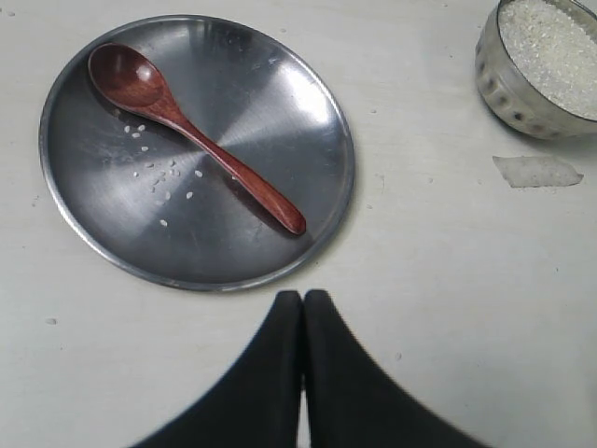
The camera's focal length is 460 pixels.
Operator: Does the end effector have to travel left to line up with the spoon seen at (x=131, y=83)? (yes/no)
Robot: Yes
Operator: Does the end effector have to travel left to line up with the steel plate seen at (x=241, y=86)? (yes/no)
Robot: Yes
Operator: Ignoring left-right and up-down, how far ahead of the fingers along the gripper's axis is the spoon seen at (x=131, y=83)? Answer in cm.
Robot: Roughly 21.0 centimeters
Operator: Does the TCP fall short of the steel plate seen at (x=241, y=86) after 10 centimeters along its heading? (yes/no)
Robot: Yes
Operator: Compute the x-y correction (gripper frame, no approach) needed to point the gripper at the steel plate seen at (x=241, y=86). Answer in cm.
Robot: 4.2 centimeters to the left / 3.4 centimeters up
